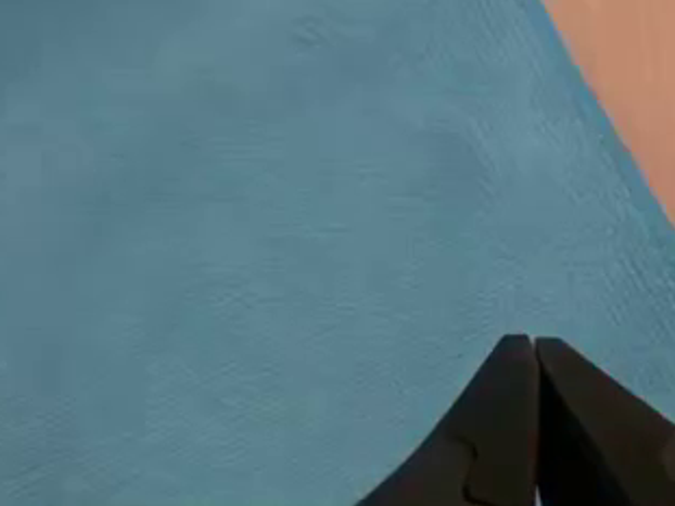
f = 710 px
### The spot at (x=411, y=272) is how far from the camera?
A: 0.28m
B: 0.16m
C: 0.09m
B: 0.16m

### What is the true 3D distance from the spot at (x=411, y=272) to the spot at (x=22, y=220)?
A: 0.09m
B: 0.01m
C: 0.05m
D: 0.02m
A: 0.09m

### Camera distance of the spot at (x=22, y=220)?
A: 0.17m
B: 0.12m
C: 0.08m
A: 0.17m

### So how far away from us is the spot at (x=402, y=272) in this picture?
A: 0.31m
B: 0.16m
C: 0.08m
B: 0.16m

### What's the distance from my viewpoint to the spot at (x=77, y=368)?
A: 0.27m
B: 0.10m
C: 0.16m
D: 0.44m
C: 0.16m

